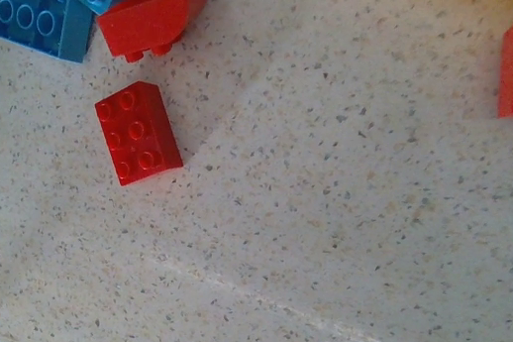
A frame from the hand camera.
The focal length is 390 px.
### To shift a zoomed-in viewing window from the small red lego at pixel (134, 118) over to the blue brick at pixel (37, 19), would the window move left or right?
left

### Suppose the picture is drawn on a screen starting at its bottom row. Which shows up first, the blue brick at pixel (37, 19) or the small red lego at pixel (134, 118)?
the small red lego

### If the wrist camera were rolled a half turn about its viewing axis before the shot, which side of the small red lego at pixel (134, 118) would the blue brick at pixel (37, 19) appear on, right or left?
right

